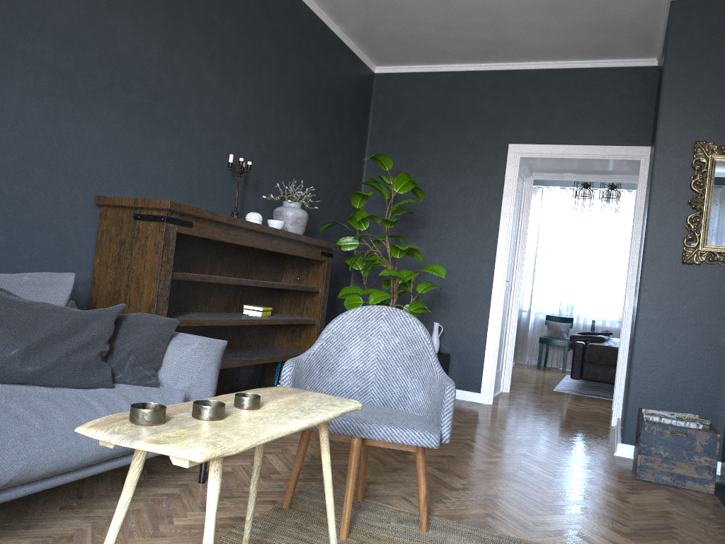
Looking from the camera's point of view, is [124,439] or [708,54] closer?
[124,439]

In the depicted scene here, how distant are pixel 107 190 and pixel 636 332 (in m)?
3.24

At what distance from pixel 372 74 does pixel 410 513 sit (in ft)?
15.0

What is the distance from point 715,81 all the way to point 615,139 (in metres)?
1.28

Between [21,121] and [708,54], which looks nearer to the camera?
[21,121]

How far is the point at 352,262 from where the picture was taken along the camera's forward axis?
15.8 ft

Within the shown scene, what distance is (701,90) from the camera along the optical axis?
396 cm

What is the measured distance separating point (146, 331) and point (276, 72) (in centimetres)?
263

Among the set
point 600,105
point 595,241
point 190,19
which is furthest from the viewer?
point 595,241

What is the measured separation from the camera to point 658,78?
16.7 ft

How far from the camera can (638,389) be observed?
13.1ft

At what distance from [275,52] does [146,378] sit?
2.85 m

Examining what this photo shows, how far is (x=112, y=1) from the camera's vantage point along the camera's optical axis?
3.02m

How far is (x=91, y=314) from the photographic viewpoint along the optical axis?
2.23 metres

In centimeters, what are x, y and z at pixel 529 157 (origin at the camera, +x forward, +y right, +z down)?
(546, 146, -108)

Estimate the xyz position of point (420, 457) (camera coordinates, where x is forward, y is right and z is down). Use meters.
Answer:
(2.33, 0.22, 0.65)

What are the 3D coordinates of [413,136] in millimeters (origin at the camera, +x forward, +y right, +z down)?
(5868, 480, -1361)

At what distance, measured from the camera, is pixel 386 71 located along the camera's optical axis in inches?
236

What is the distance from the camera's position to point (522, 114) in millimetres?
5496

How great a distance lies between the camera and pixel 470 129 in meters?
5.67

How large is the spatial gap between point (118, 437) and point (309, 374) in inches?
50.6

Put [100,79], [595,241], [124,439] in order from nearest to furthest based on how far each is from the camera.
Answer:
[124,439]
[100,79]
[595,241]

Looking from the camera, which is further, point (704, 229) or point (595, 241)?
point (595, 241)
